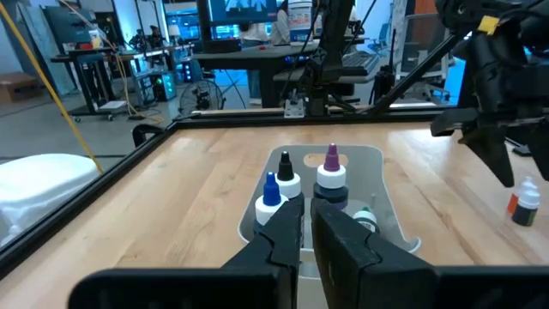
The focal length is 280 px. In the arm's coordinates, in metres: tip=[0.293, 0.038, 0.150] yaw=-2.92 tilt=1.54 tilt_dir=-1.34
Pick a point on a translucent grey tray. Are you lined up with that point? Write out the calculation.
Translucent grey tray: pixel (369, 194)
Spot straight below the gripper: below the image
Offset right in the image ≈ 0.101 m
Offset up in the image ≈ 0.224 m
Image right, in the arm's axes = (cos(yaw), sin(yaw)) = (cos(-2.92), sin(-2.92)) = (-0.976, -0.220)
Image up, in the arm's axes = (-sin(yaw), cos(yaw)) = (0.220, -0.976)
Move = offset right × image right + offset up × image up = 0.101 × (-0.976, -0.220) + 0.224 × (0.220, -0.976) = (-0.049, -0.241) m
Target = tip + move = (0.293, 0.038) + (-0.049, -0.241) = (0.244, -0.203) m
Length of the move = √((-0.049)² + (-0.241)²) = 0.246 m
Lined up (within 0.02 m)? 0.246 ≥ 0.02, so no
